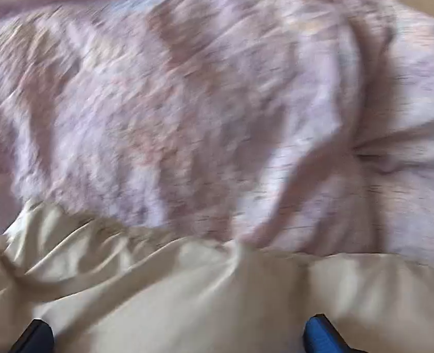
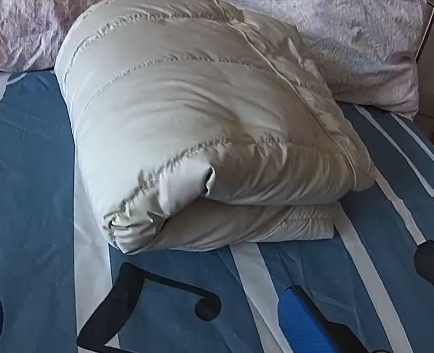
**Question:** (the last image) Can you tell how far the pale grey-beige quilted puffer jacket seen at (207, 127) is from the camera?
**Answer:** 203 mm

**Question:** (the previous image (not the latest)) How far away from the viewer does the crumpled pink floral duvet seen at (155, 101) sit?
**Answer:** 221 mm

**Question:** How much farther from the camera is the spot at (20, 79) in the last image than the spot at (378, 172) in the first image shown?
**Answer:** 98 mm

